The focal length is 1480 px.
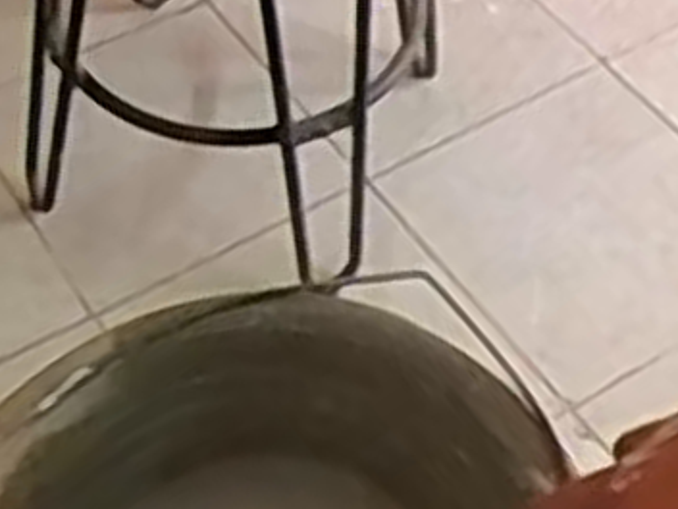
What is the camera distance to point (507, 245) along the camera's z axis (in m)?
1.440

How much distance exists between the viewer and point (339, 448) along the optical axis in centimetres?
62.3

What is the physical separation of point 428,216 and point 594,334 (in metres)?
0.199

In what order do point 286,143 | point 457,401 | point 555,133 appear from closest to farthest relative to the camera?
point 457,401
point 286,143
point 555,133

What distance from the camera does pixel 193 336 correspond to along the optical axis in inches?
23.32

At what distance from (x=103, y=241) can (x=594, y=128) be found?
527 millimetres

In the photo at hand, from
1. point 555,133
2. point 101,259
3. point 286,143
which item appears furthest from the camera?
point 555,133

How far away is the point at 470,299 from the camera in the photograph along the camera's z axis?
1.378 metres

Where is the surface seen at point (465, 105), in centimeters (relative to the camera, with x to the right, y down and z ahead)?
(13.4, -15.9, 158.7)

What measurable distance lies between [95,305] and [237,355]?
2.656 ft

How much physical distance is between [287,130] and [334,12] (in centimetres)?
50.3

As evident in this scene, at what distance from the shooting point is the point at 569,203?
4.878ft

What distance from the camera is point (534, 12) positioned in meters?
1.678

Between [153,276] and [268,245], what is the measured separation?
118 millimetres

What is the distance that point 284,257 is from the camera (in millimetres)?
1445

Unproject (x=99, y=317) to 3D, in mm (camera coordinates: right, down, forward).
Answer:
(-226, 59, 1391)

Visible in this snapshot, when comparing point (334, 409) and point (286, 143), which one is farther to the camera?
point (286, 143)

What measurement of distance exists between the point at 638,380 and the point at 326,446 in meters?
0.785

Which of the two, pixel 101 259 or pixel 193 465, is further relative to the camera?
pixel 101 259

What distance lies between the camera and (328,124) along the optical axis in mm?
1254

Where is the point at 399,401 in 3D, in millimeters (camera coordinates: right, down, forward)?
(24, 59, 605)

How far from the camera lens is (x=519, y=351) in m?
1.361
